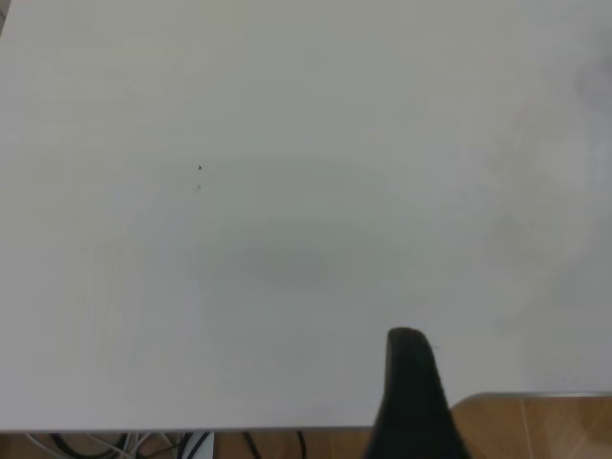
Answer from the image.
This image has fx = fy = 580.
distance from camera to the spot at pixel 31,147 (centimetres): 55.6
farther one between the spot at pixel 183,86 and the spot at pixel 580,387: spot at pixel 183,86
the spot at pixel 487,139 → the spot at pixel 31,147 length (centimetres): 43.6
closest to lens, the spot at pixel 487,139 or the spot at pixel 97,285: spot at pixel 97,285
